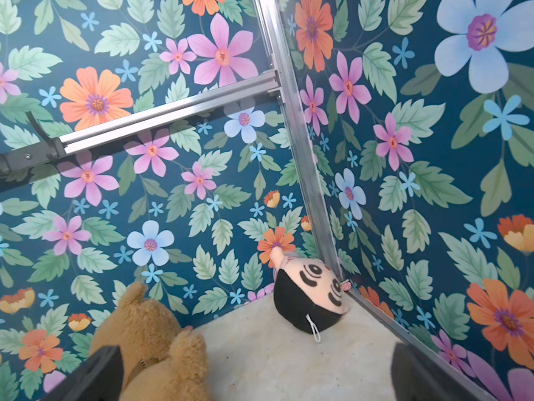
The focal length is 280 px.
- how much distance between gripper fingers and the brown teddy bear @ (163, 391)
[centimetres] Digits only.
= 26.3
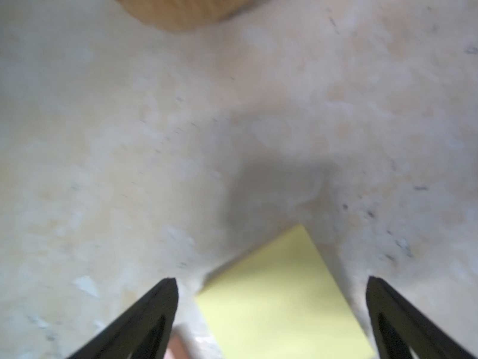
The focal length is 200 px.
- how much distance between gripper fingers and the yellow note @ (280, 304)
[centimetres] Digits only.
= 3.9
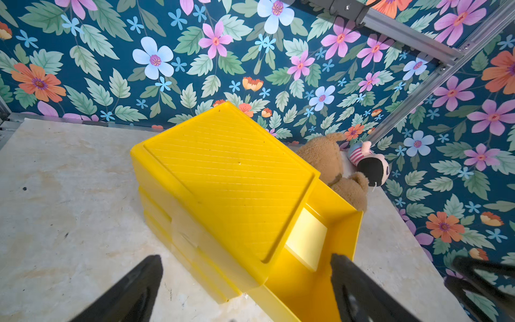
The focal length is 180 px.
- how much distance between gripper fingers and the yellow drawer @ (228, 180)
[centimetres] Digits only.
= 13.9
